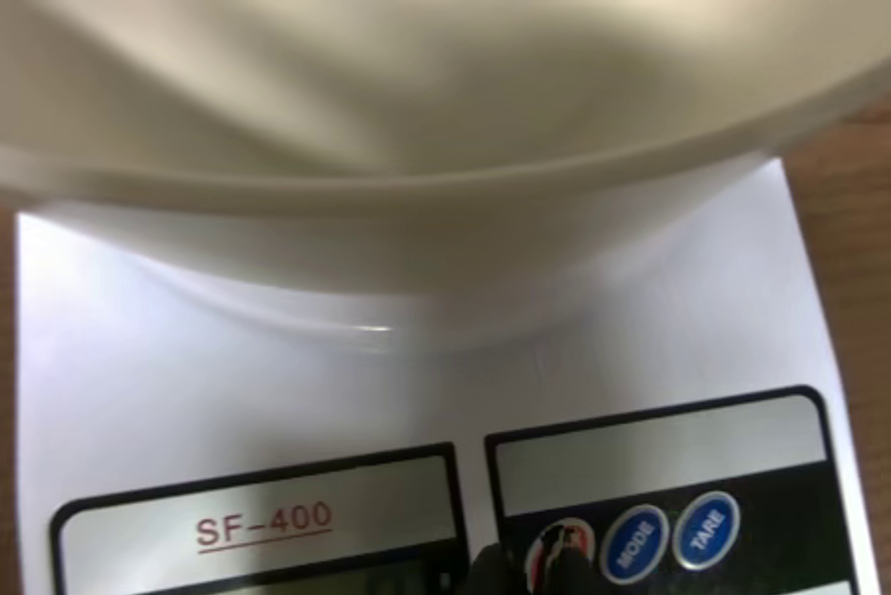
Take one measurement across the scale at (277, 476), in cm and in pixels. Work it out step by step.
True size ≈ 15.0 cm
Edges: (21, 493), (850, 434)
Size in pixels = √((850 − 21)² + (493 − 434)²) = 831 px
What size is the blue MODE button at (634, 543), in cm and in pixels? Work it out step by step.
True size ≈ 1.5 cm
Edges: (616, 581), (653, 506)
Size in pixels = √((653 − 616)² + (581 − 506)²) = 84 px
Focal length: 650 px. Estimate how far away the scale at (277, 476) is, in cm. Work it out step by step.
Distance from the camera = focal length × true size ÷ size in pixels = 650 × 15.0 ÷ 831 = 11.7 cm
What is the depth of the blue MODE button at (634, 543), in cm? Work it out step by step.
Distance from the camera = focal length × true size ÷ size in pixels = 650 × 1.5 ÷ 84 = 11.6 cm
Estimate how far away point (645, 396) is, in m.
0.123
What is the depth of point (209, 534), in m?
0.109
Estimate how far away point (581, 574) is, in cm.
8.4
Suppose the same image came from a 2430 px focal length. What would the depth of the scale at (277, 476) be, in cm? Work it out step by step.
Distance from the camera = focal length × true size ÷ size in pixels = 2430 × 15.0 ÷ 831 = 43.9 cm
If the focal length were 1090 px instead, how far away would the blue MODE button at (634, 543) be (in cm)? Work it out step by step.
Distance from the camera = focal length × true size ÷ size in pixels = 1090 × 1.5 ÷ 84 = 19.5 cm
